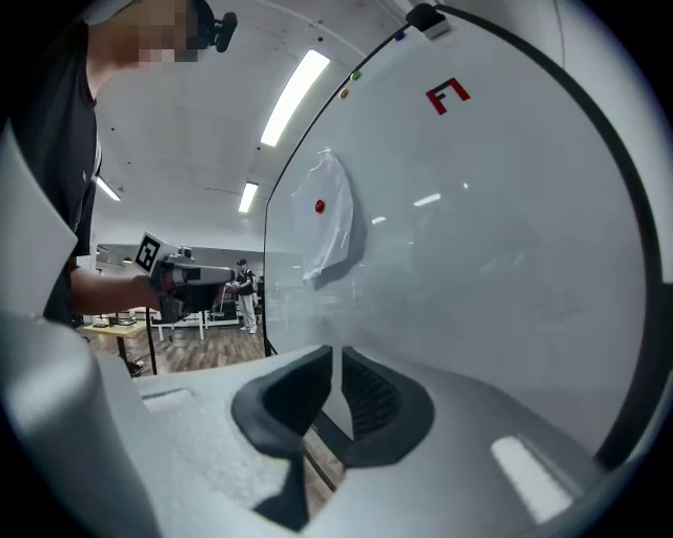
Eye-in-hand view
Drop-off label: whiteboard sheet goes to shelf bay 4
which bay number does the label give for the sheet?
The label says bay 4.
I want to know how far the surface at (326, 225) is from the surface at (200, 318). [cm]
411.1
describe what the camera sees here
A wide-angle gripper view of a large whiteboard with a thin whitish sheet stuck to it, while a person stands on the left holding another device in a big room.
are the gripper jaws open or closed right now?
Nearly closed, small gap
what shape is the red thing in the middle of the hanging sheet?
Roughly round
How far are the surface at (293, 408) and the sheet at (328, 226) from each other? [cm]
29.7
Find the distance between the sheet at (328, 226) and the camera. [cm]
31.7
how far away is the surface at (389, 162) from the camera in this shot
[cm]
19.8
